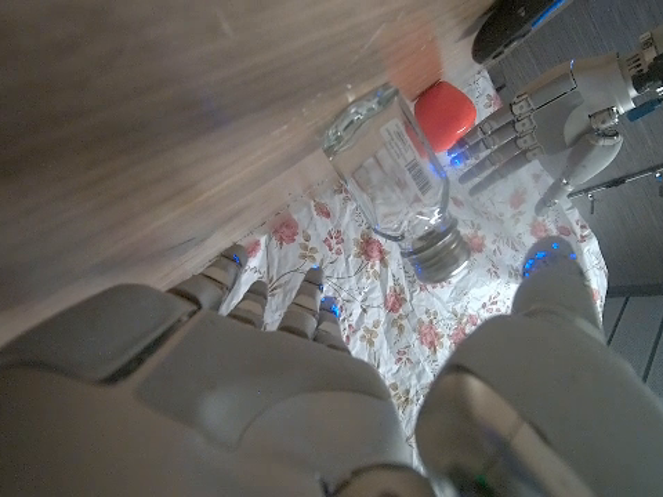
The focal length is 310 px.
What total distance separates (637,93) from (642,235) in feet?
6.58

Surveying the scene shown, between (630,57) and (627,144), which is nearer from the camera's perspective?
(630,57)

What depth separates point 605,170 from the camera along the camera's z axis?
1690 mm

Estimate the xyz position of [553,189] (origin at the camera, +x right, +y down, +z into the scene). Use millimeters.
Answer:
(304, -74, 421)

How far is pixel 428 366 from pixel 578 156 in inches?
20.85

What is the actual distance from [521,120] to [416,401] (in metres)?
0.60

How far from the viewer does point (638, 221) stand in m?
1.70

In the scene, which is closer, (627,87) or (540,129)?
(627,87)

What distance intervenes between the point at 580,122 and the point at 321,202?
489 mm

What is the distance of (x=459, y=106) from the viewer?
303 millimetres

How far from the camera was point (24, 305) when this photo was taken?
0.342 feet

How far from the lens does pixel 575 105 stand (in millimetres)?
360

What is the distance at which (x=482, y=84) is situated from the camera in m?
0.88

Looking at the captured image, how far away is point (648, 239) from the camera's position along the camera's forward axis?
1709mm

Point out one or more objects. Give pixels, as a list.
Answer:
- salt shaker (390, 169)

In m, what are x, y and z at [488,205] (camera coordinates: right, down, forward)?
(0.495, -0.126, 0.970)

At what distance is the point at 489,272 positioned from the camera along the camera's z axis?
0.85 meters

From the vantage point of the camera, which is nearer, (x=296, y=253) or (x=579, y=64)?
(x=579, y=64)
